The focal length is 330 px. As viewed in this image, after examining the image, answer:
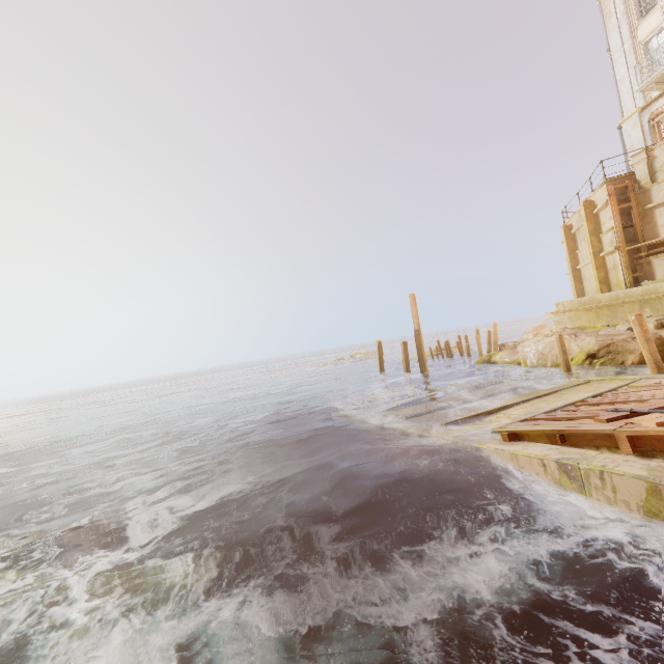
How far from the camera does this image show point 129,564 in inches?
218

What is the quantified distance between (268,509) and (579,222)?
22082mm

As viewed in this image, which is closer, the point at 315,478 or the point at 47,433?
the point at 315,478

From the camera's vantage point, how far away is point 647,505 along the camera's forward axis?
12.6ft

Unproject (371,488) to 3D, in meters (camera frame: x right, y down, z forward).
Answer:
(0.89, 3.48, 7.39)

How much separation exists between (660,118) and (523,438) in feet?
72.5

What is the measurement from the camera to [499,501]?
18.4 feet

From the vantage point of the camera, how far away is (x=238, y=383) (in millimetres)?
53375

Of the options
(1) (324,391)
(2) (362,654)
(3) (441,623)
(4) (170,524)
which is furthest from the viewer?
(1) (324,391)

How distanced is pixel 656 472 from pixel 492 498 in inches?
96.2

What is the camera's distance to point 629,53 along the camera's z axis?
1845 cm

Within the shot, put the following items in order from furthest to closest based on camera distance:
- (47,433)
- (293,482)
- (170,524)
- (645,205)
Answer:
(47,433), (645,205), (293,482), (170,524)

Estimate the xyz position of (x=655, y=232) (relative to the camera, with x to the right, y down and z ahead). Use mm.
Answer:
(13636, -4180, 14008)

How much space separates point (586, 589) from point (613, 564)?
513 mm

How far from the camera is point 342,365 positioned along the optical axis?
2115 inches

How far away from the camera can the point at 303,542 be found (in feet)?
19.1

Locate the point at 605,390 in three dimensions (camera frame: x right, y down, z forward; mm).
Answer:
(6986, 1498, 8484)

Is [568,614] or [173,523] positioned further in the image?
[173,523]

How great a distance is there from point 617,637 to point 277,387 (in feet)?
111

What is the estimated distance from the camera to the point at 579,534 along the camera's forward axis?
4.48 m

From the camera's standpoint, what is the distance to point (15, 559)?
590 cm

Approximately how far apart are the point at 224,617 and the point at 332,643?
4.67 feet

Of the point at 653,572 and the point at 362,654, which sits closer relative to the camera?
the point at 362,654
